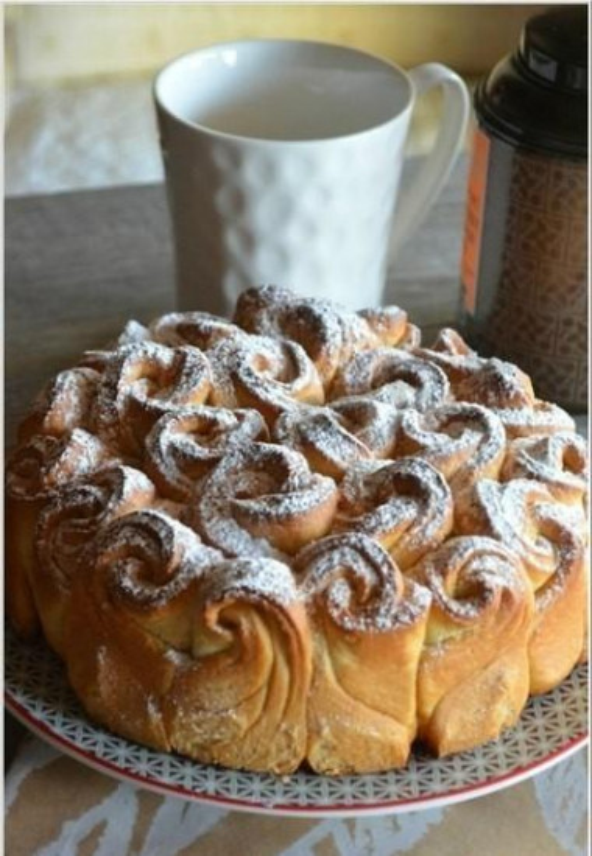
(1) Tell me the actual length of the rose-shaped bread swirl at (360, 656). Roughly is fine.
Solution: Around 7 cm, longest side.
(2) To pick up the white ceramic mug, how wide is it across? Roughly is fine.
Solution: Roughly 11 cm.
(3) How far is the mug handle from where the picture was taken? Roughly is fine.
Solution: The depth is 79 cm.
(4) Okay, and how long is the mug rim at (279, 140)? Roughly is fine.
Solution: That's around 9 cm.
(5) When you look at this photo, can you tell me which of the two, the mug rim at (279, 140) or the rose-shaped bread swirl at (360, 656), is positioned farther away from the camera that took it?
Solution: The mug rim, by depth.
